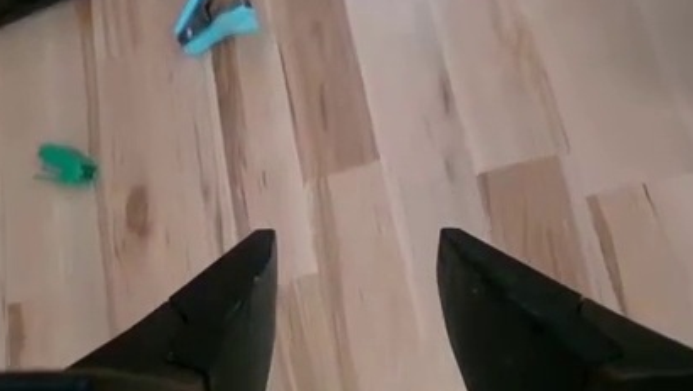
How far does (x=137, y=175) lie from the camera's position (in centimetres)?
33.5

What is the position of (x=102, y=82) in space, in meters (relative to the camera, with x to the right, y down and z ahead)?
(-0.164, -0.076, 0.354)

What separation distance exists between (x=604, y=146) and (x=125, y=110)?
0.28 metres

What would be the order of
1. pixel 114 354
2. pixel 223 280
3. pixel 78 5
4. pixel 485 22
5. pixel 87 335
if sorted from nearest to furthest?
1. pixel 114 354
2. pixel 223 280
3. pixel 485 22
4. pixel 87 335
5. pixel 78 5

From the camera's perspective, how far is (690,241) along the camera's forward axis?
241 millimetres

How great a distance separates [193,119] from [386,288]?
0.15m

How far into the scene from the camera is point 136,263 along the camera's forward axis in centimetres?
32.7

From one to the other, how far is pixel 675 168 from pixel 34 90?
391 mm

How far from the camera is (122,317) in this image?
0.33 meters

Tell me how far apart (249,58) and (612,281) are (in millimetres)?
221

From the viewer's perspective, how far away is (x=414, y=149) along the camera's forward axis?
0.927 ft

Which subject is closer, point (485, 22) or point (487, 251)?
point (487, 251)

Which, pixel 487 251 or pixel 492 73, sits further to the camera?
pixel 492 73

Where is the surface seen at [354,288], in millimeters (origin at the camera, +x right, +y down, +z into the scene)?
(3, 46, 283)

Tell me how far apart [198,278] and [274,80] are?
0.24 metres

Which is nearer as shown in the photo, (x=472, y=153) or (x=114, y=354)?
(x=114, y=354)

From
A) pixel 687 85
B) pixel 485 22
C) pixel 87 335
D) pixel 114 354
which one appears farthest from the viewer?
pixel 87 335

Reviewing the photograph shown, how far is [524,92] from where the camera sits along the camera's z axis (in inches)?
10.58

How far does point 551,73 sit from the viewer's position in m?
0.27

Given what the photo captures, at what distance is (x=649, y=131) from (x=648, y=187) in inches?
0.98

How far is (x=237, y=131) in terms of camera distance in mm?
316

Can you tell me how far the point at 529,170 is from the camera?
26.4 centimetres

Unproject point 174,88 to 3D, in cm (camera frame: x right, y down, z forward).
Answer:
(-10.7, -6.7, 33.5)
